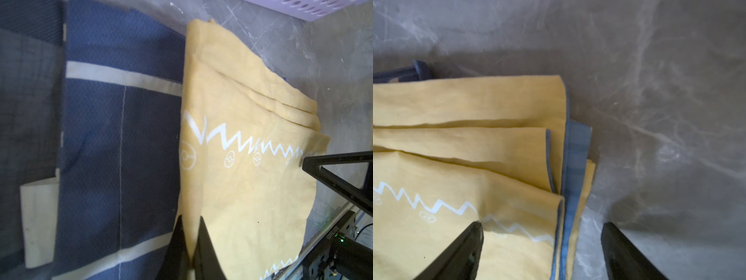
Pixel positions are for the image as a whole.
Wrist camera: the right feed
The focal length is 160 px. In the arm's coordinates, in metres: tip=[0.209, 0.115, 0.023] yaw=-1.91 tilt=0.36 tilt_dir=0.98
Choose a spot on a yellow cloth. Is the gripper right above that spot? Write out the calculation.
Yellow cloth: at (432, 165)
Spot straight below the gripper: (539, 230)
Offset right in the image: about -0.064 m
Offset up in the image: about 0.035 m
Image right, in the arm's axes = (cos(yaw), sin(yaw)) = (cos(-1.91), sin(-1.91)) = (-0.333, -0.943)
Image up, in the arm's axes = (-sin(yaw), cos(yaw)) = (0.943, -0.333)
Move = offset right * image right + offset up * image up = -0.064 * (-0.333, -0.943) + 0.035 * (0.943, -0.333) = (0.054, 0.049) m
Goal = tip + move = (0.209, 0.115) + (0.054, 0.049) = (0.263, 0.164) m
Distance to move = sqrt(0.054^2 + 0.049^2) = 0.073 m
Lined up (within 0.02 m)? 0.073 >= 0.02, so no
